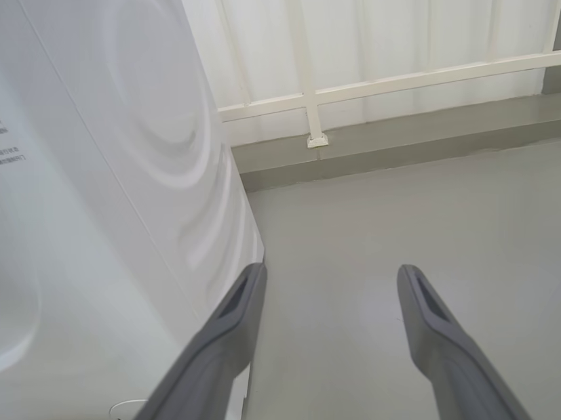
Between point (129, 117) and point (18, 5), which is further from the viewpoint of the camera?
point (129, 117)

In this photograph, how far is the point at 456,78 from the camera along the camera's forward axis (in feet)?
3.608

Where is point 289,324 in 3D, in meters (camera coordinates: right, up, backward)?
(0.016, -0.229, -0.645)

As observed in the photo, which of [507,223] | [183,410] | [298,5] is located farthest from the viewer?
[298,5]

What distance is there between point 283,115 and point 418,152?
0.514m

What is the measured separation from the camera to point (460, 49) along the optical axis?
1.129 meters

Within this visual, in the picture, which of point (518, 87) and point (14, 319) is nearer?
point (14, 319)

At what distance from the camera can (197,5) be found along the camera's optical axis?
1119mm

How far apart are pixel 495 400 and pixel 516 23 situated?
4.704ft

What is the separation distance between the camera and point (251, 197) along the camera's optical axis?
114.1 cm

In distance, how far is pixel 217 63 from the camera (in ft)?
3.925

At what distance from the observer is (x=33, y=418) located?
1.518ft

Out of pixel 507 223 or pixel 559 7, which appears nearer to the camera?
pixel 507 223

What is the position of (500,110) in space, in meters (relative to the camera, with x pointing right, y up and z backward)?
(0.782, 0.358, -1.141)

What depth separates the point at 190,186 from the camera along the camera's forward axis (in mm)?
481

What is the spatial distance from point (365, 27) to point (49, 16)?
1047mm

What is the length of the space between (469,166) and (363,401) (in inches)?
32.44

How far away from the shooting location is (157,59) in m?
0.459

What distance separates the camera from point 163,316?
35.0cm

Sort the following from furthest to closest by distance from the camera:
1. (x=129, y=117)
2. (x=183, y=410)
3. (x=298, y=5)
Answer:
(x=298, y=5) → (x=129, y=117) → (x=183, y=410)

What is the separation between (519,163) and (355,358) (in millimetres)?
831

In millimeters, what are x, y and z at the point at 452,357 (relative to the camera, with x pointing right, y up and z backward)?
(39, -34, -69)

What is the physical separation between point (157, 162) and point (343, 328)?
16.84 inches
